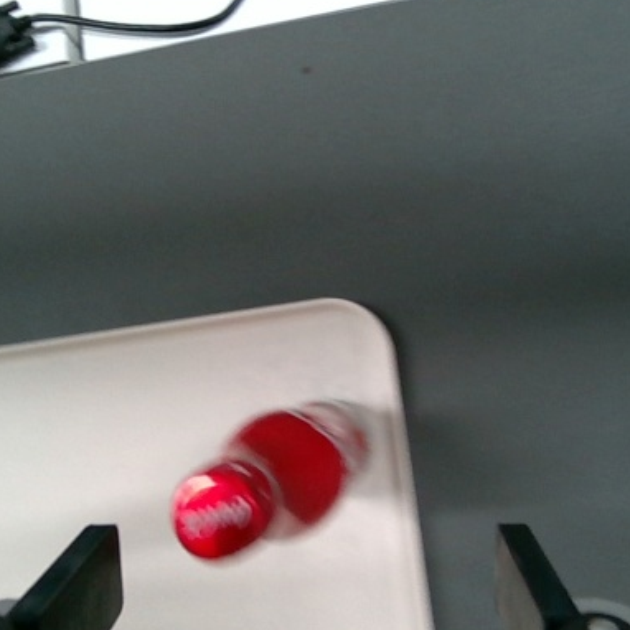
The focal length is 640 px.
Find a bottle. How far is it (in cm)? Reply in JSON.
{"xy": [284, 470], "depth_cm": 24.1}
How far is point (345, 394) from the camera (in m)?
0.361
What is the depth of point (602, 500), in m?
0.341
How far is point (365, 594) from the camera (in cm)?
34.9
